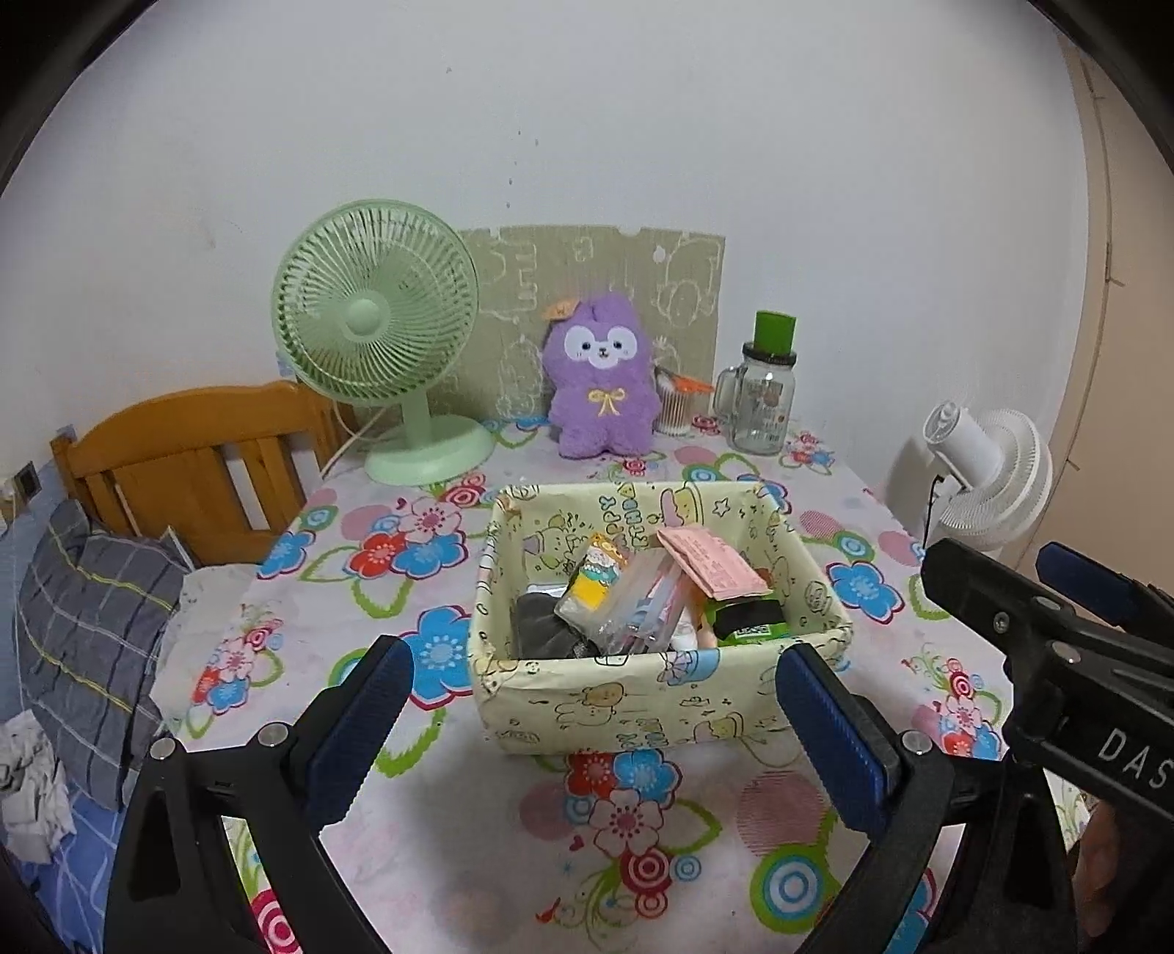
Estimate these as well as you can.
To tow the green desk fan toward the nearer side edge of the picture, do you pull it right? no
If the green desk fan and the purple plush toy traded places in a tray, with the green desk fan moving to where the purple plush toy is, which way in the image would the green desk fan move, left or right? right
